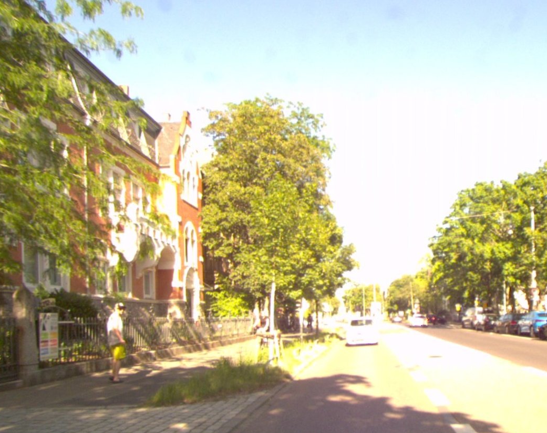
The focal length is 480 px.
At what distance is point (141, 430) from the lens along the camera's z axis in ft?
22.8

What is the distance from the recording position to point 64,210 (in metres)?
9.18

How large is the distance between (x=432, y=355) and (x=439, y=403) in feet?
26.2

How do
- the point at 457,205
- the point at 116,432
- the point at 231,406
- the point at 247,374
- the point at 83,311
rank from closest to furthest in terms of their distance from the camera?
the point at 116,432 → the point at 231,406 → the point at 247,374 → the point at 83,311 → the point at 457,205

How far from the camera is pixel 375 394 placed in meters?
8.35

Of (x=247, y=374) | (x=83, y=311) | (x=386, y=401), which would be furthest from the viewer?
(x=83, y=311)

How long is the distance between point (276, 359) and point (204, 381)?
8.03 ft

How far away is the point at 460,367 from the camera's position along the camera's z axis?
37.0 ft

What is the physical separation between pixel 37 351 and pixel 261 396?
4821 millimetres

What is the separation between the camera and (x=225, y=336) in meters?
23.5

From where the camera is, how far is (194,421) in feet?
24.5

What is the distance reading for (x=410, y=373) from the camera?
10898mm

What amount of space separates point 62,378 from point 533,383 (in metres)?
10.3

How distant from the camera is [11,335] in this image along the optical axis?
408 inches

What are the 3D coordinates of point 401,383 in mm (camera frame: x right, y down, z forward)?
(2727, 3481, 9433)

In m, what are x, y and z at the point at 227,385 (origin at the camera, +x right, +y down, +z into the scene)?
(-0.90, 3.43, 9.70)

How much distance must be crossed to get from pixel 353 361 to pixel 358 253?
476 inches

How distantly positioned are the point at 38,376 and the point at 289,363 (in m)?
6.74

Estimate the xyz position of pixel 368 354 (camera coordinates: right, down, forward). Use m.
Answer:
(3.86, 5.44, 18.25)

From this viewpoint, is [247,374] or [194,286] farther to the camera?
[194,286]

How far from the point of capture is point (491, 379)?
9.03 meters

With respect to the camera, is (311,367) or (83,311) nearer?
(311,367)
